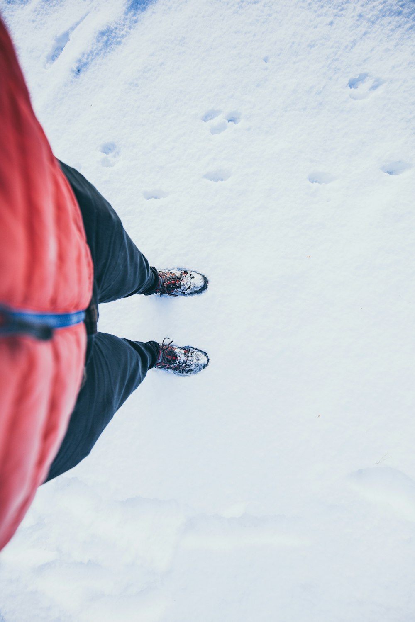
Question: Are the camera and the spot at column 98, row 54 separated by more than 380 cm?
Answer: nope

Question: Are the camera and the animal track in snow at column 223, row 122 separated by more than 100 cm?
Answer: yep

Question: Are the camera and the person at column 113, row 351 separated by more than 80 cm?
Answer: yep

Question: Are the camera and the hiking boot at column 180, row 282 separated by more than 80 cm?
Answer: yep

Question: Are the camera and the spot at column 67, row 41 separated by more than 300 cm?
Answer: nope

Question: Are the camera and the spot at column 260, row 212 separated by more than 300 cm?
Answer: nope

